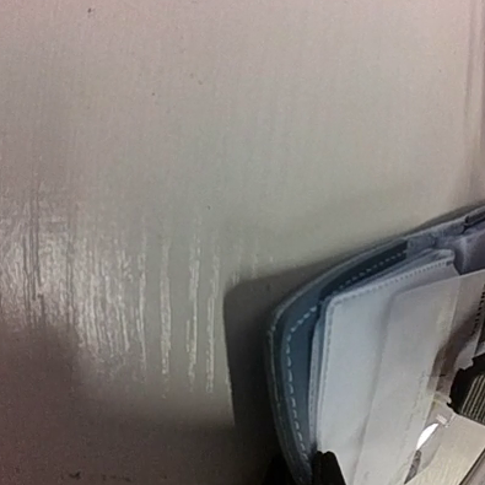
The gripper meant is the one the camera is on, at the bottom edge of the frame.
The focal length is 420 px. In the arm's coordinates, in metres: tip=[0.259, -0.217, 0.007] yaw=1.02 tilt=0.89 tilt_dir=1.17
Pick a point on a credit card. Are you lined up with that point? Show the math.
Credit card: pixel (430, 339)
Going straight down, the gripper lands at: (285, 464)
Offset right in the picture ~ 0.053 m
Offset up in the picture ~ 0.017 m
Picture right, in the arm's axes = (cos(yaw), sin(yaw)) = (cos(1.02), sin(1.02)) = (0.523, 0.852)
Picture up, in the arm's axes = (-sin(yaw), cos(yaw)) = (-0.852, 0.523)
Move = offset right * picture right + offset up * picture up = 0.053 * (0.523, 0.852) + 0.017 * (-0.852, 0.523) = (0.013, 0.054) m
Goal = tip + move = (0.259, -0.217) + (0.013, 0.054) = (0.272, -0.163) m
Distance to move = sqrt(0.013**2 + 0.054**2) = 0.056 m
Lined up (within 0.02 m)? 0.056 >= 0.02, so no
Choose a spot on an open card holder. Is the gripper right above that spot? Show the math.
Open card holder: pixel (344, 339)
Going straight down, the gripper lands at: (285, 464)
Offset right in the picture ~ 0.010 m
Offset up in the picture ~ 0.035 m
Picture right, in the arm's axes = (cos(yaw), sin(yaw)) = (cos(1.02), sin(1.02)) = (0.523, 0.852)
Picture up, in the arm's axes = (-sin(yaw), cos(yaw)) = (-0.852, 0.523)
Move = offset right * picture right + offset up * picture up = 0.010 * (0.523, 0.852) + 0.035 * (-0.852, 0.523) = (-0.025, 0.027) m
Goal = tip + move = (0.259, -0.217) + (-0.025, 0.027) = (0.234, -0.190) m
Distance to move = sqrt((-0.025)**2 + 0.027**2) = 0.037 m
Lined up (within 0.02 m)? 0.037 >= 0.02, so no
